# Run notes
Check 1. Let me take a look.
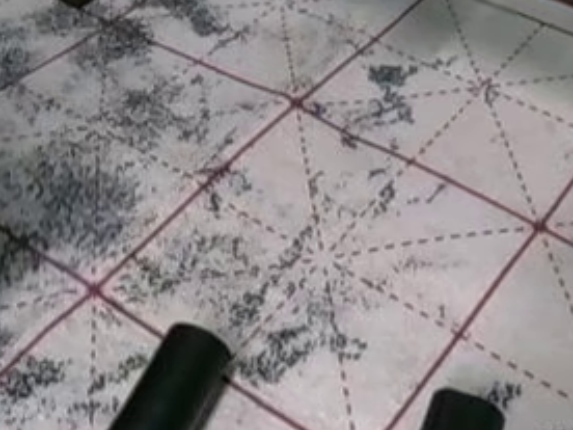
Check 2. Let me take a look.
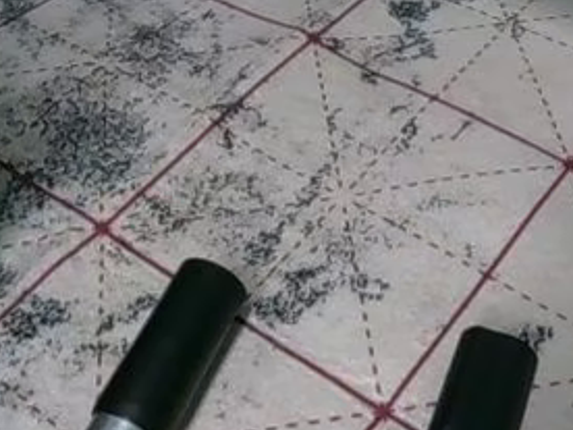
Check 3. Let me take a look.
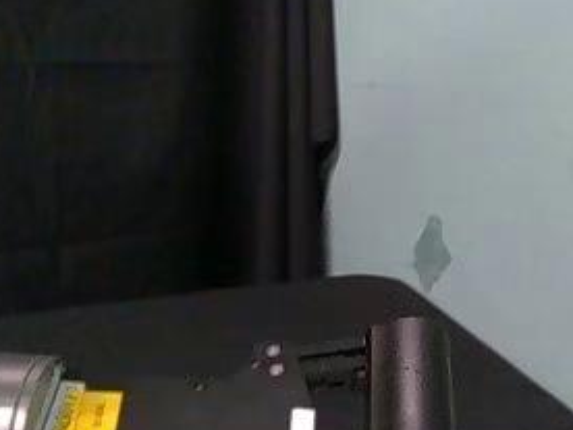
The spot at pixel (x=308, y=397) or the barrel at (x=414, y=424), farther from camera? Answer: spot at pixel (x=308, y=397)
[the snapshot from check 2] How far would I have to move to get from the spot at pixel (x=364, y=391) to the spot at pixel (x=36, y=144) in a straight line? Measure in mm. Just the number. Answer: 137
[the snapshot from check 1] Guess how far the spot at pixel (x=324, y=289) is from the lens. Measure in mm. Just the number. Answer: 251
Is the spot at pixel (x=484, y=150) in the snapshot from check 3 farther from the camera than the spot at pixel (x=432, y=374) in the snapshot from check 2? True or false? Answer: True.
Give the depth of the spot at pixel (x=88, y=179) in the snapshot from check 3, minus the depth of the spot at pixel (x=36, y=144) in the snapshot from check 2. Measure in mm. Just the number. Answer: 538
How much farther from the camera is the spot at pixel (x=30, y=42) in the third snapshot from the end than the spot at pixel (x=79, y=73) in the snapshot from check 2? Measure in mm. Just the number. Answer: 55
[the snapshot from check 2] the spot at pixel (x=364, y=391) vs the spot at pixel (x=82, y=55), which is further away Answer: spot at pixel (x=82, y=55)
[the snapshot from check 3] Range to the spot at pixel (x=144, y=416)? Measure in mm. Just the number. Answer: 303
